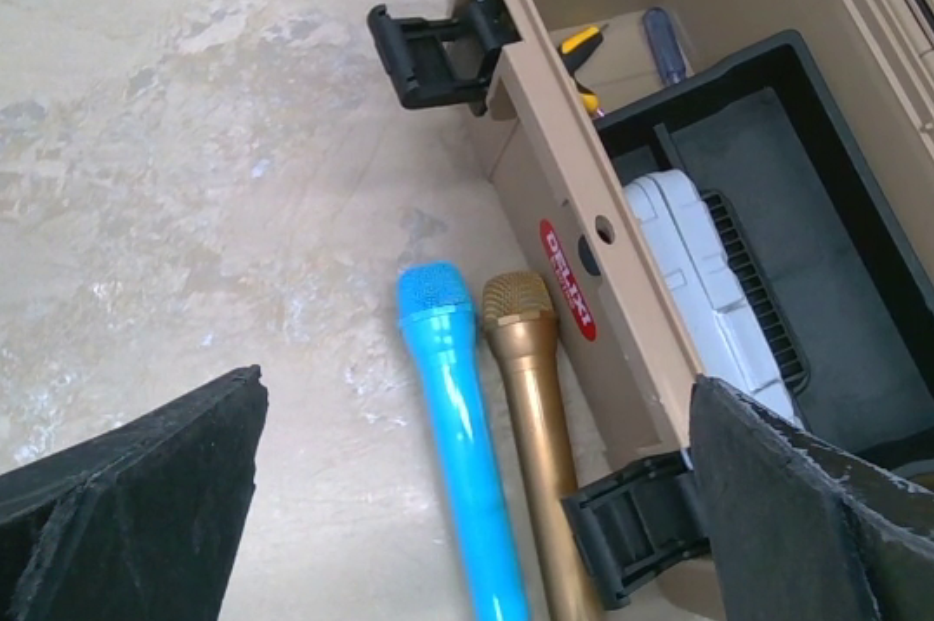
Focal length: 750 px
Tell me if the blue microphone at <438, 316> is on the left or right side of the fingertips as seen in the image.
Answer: left
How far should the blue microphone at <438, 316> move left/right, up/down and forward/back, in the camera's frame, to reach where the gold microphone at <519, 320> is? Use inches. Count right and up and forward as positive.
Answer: [1.9, -0.1, 0.6]
